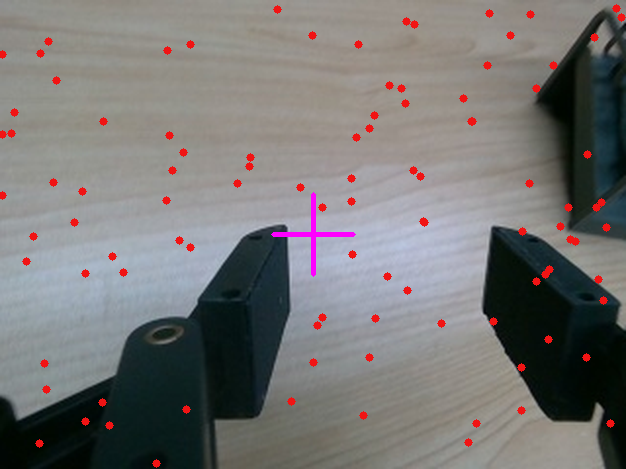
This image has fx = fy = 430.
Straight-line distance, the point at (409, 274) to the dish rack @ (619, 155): 4.8 in.
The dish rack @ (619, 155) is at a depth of 7.6 in.
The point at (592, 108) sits 7.8 in from the camera.
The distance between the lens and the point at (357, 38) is 9.6 in.
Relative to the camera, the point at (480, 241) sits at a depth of 7.4 in.
